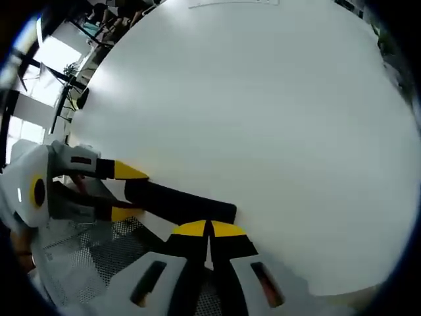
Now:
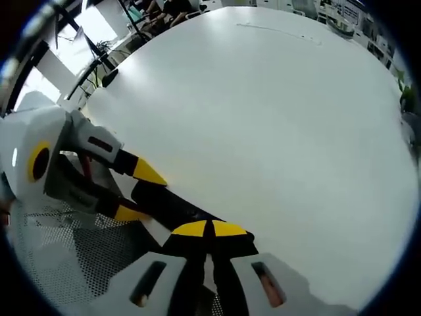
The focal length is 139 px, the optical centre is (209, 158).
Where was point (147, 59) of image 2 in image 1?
[113, 67]
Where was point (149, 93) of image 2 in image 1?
[121, 98]
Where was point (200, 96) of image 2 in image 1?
[164, 86]
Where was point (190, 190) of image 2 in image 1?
[173, 176]
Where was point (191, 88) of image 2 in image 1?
[155, 81]
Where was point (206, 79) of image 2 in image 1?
[167, 68]
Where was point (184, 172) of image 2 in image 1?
[164, 161]
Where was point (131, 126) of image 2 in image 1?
[112, 134]
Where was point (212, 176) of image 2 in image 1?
[188, 157]
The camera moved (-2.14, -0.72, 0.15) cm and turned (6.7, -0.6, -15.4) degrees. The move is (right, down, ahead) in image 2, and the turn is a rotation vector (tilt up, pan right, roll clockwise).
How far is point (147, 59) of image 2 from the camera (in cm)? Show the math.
Match in image 1: (113, 67)
Lens distortion: too large to triangulate
Estimated depth ≈ 33.0 cm
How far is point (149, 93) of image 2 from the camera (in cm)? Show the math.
Match in image 1: (121, 98)
Lens distortion: too large to triangulate
Estimated depth ≈ 22.2 cm
